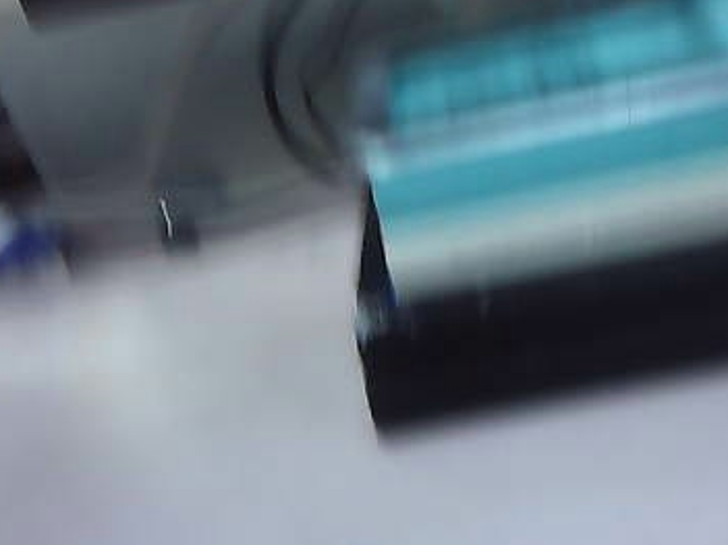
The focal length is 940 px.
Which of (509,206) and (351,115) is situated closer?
(509,206)

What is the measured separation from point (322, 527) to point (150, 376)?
17.0cm

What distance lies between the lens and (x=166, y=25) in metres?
0.607

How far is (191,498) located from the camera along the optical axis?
1.363 ft

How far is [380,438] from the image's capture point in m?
0.413

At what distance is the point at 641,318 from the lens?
0.386 meters

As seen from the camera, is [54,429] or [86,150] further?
[86,150]

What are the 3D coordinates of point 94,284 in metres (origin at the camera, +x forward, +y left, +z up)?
(0.626, 0.168, -0.008)

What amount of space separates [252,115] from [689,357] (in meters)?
0.354

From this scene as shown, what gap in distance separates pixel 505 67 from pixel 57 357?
296 millimetres

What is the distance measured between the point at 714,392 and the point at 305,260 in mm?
275

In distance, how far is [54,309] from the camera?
1.994ft

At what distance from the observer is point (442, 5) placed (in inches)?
22.79

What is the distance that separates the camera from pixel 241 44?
610 millimetres

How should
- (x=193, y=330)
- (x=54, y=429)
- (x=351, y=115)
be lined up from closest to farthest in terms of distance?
(x=54, y=429) → (x=193, y=330) → (x=351, y=115)

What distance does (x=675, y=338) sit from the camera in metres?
0.385

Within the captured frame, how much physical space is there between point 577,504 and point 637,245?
0.116 metres

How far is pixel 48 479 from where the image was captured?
0.457 meters

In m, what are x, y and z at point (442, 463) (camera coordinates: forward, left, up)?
(0.387, -0.032, -0.078)

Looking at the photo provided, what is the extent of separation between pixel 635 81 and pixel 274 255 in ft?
0.868

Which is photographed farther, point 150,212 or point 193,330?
point 150,212

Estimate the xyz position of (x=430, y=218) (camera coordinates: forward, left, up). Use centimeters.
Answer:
(40.9, -2.9, 2.3)

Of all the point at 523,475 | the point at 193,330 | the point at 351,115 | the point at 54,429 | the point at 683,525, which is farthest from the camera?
the point at 351,115
